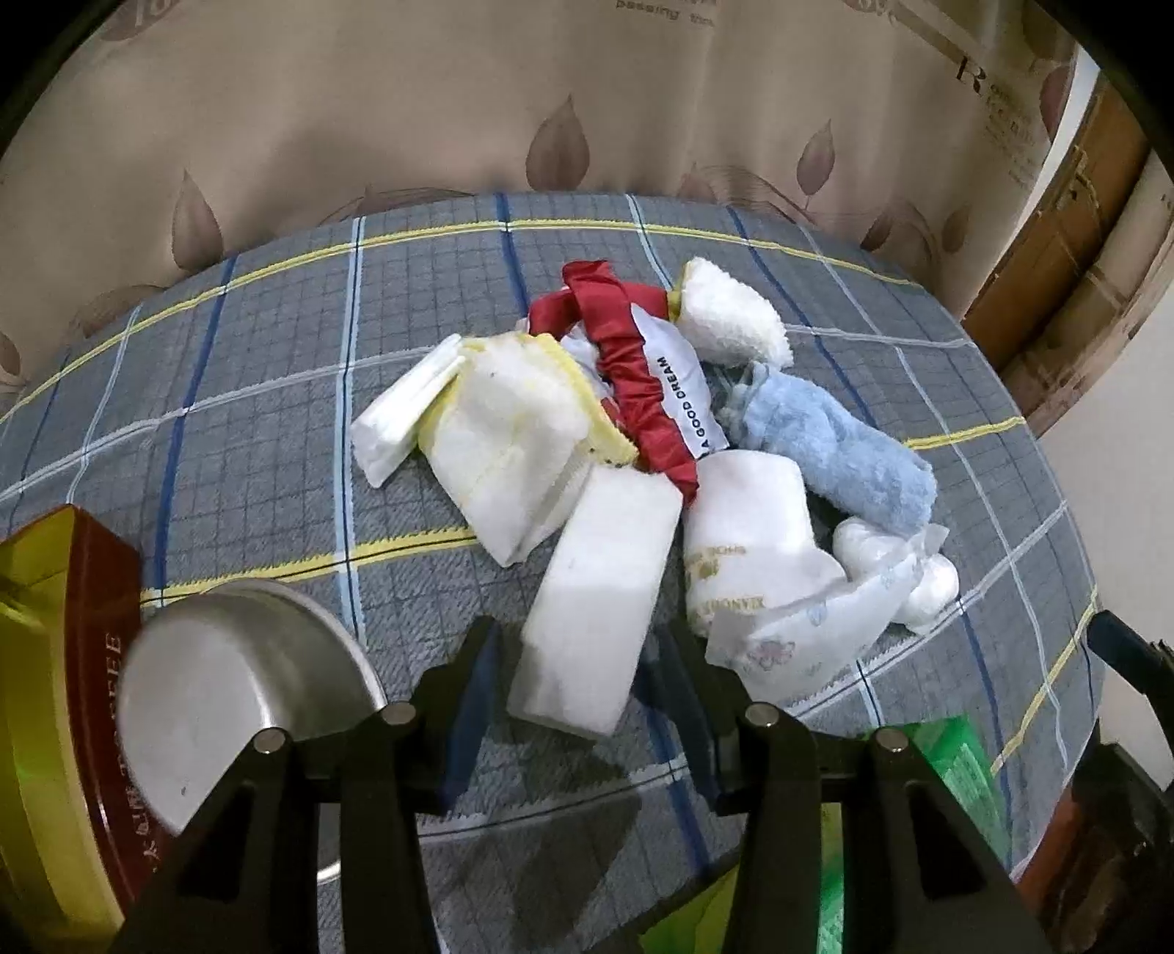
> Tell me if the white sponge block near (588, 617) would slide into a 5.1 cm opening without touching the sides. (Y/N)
Y
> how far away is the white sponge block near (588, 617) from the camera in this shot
10.0 cm
